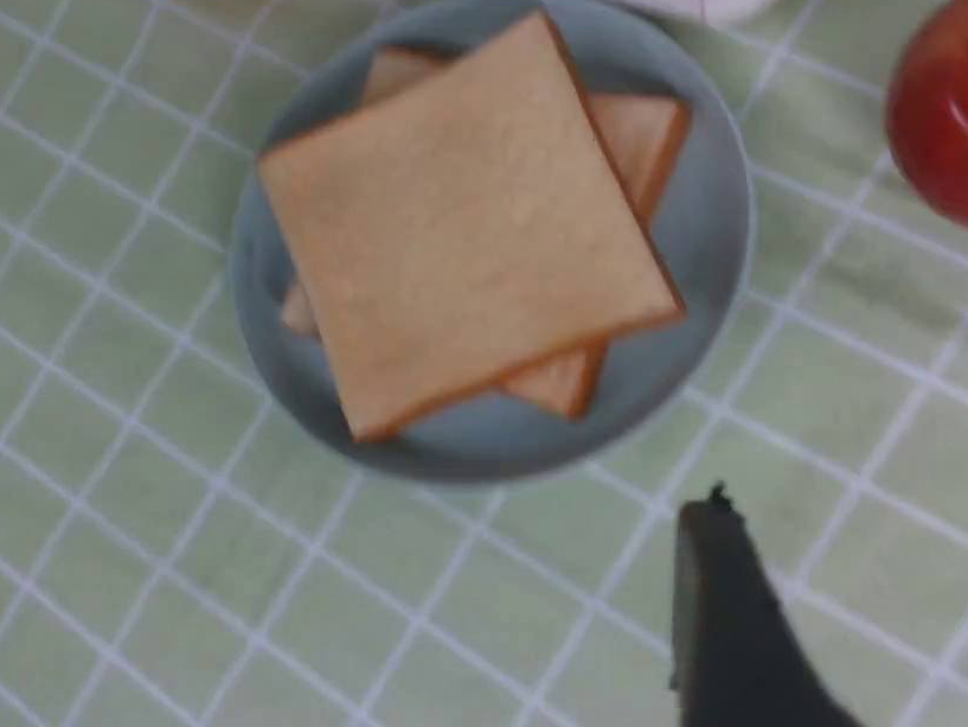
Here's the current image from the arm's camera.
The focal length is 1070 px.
- the slice located at 474,256 how wide
- I'd put it at 11.2 cm.
